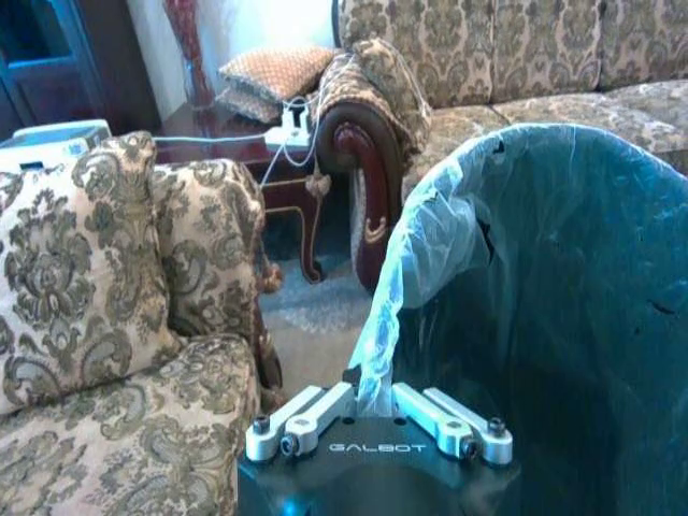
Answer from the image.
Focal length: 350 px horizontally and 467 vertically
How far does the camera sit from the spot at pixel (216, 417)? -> 672 mm.
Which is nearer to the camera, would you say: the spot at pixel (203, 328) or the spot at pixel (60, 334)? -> The spot at pixel (60, 334).
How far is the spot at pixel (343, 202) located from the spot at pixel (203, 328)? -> 785 mm.
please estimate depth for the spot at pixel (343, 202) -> 1489 mm.
